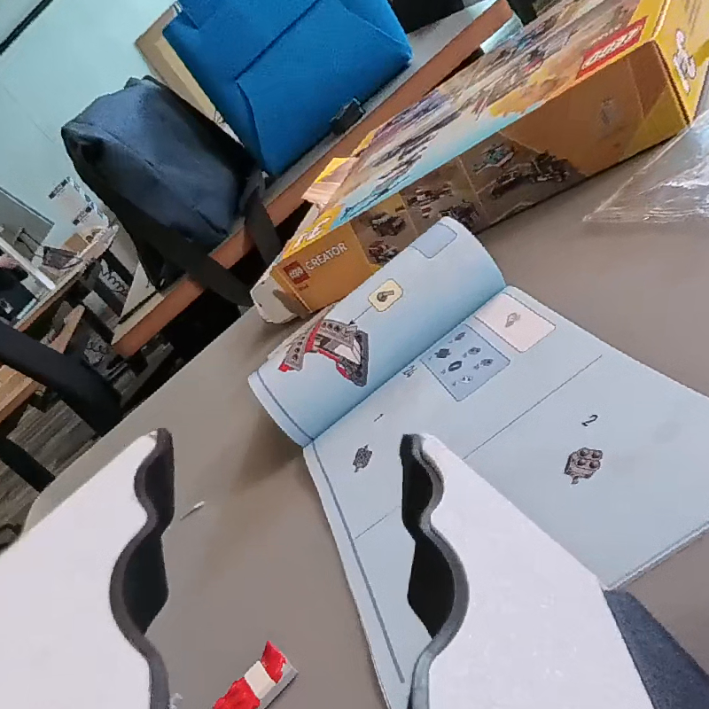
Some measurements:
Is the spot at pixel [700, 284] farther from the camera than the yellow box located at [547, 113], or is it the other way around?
the yellow box located at [547, 113]
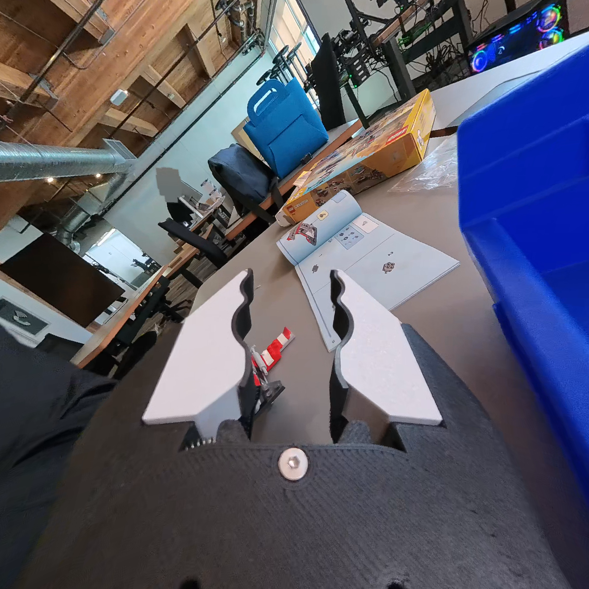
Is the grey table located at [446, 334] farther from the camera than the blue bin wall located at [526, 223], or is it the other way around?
the grey table
